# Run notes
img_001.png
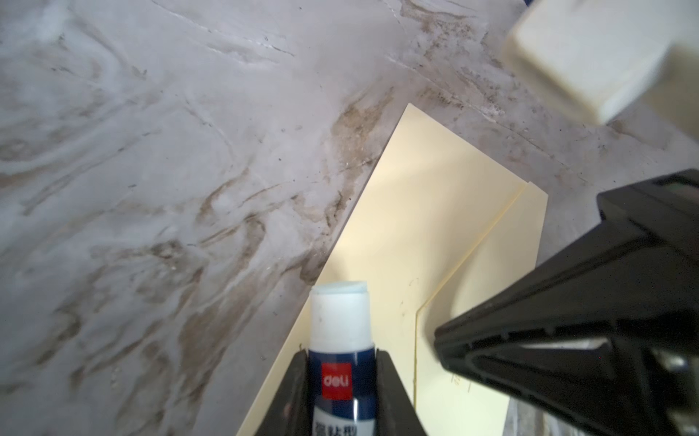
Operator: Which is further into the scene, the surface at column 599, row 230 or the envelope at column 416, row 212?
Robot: The envelope at column 416, row 212 is the more distant one.
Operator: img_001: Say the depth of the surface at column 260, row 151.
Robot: The camera is 12.5 cm from the surface at column 260, row 151.
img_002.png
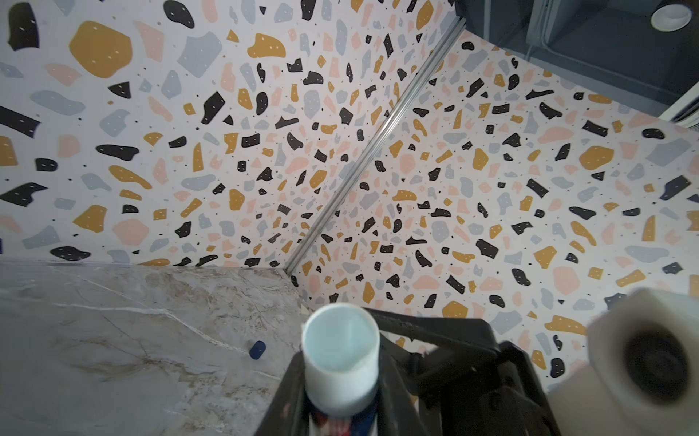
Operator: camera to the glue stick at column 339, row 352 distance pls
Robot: 7.0 cm or so.
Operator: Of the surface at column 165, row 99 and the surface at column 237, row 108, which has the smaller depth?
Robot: It's the surface at column 165, row 99.
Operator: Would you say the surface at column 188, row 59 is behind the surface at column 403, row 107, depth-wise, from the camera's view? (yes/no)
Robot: no
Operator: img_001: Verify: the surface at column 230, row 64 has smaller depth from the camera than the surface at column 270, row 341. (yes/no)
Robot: no
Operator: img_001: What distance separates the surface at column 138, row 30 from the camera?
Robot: About 12.8 cm from the camera.
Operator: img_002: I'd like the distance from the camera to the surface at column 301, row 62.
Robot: Depth: 50.7 cm.
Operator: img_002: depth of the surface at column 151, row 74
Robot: 36.9 cm or so.
